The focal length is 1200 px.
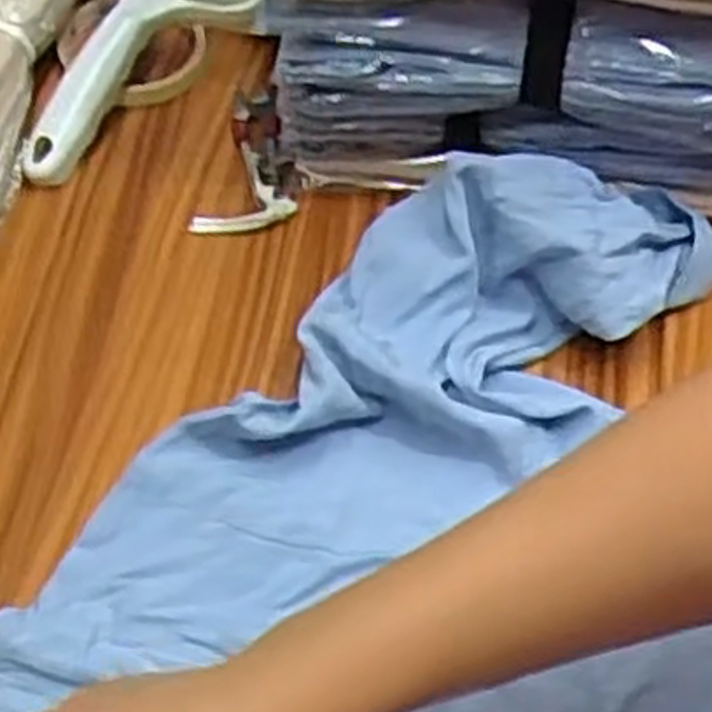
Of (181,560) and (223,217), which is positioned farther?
(223,217)

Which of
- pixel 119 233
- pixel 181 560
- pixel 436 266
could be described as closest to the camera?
pixel 181 560

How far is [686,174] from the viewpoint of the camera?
59.9 centimetres

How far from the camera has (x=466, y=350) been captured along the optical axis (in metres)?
0.554

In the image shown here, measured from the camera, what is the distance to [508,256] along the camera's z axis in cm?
55.8

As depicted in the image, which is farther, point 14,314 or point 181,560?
point 14,314

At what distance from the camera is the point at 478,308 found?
584mm

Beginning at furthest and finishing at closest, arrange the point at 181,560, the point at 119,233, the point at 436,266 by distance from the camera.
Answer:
1. the point at 119,233
2. the point at 436,266
3. the point at 181,560

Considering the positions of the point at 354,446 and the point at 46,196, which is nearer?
the point at 354,446

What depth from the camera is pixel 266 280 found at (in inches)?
24.46

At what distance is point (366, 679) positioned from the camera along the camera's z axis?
0.374m

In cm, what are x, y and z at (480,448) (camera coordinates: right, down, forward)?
(5.5, 4.1, 53.4)

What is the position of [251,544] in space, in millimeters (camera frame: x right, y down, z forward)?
(-45, 80, 511)

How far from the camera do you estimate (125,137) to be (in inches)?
25.92

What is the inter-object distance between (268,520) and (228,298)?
5.70 inches

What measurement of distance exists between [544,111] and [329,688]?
327 millimetres

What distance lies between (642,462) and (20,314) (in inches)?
13.80

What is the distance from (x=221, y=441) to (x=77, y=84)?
225 millimetres

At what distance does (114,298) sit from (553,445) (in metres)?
0.233

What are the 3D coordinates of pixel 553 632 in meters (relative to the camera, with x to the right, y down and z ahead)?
(0.061, 0.085, 0.368)

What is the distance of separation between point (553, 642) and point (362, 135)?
31.5cm

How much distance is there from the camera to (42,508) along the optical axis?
1.799 feet

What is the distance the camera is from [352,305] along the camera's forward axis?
561 mm
